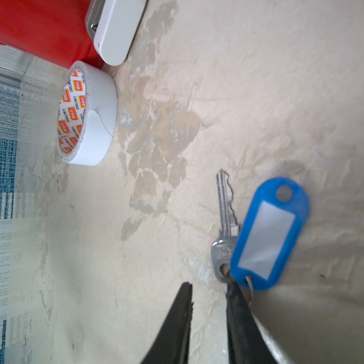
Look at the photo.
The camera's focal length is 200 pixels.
Compare the blue-tagged key seen at column 225, row 221 with point column 274, row 271: which one is closer to the camera? point column 274, row 271
Along the viewing direction, how far away is point column 94, row 295, in centimeters? Just the number. 21.5
Of point column 5, row 97 and point column 362, row 190, which is a longer way from the camera? point column 5, row 97
What's the z-distance of point column 58, row 195 from the camera, in centimeters? Just the number. 31.5
Point column 151, row 156: less than 7.9 cm from camera? Reply YES or NO. NO
